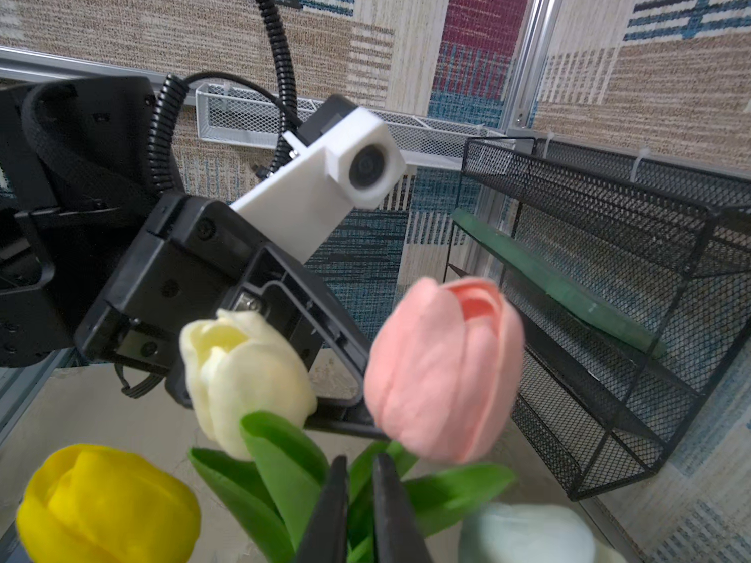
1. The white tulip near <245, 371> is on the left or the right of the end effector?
Left, as far as I can tell.
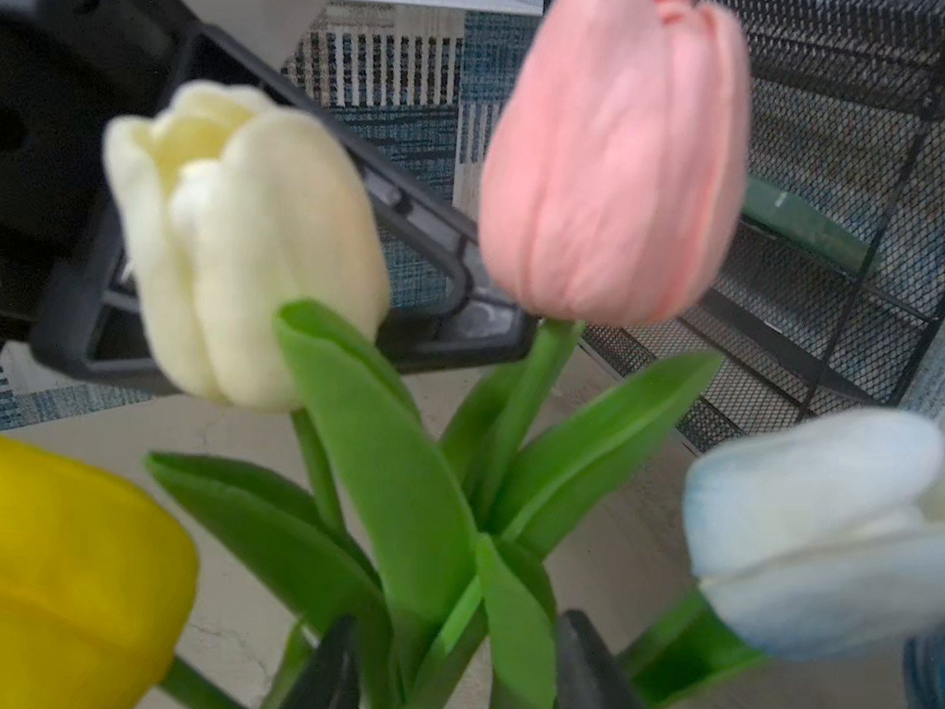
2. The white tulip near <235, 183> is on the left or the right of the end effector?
Left, as far as I can tell.
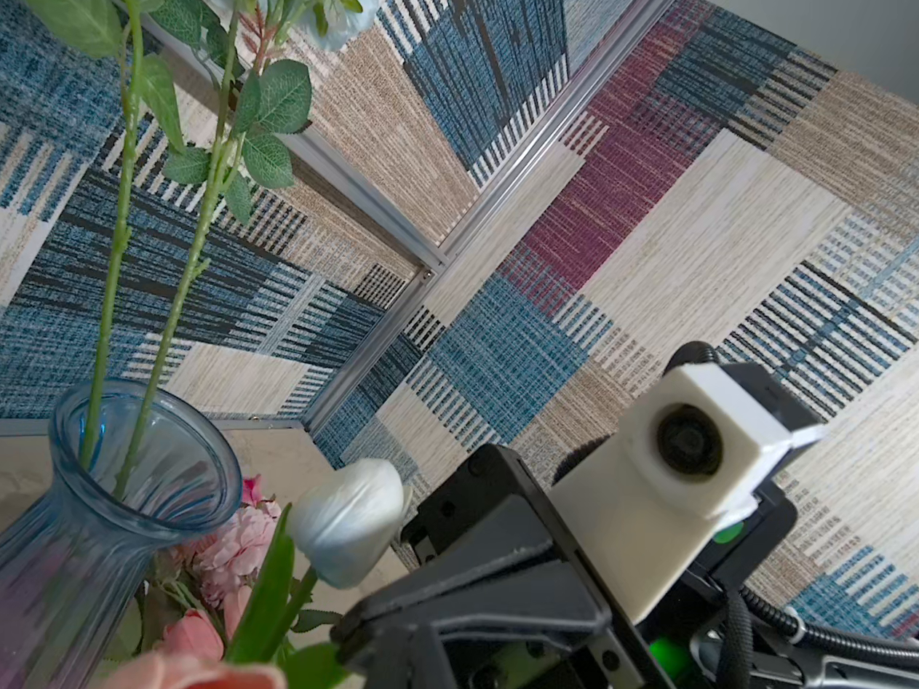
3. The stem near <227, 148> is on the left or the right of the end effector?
Left, as far as I can tell.
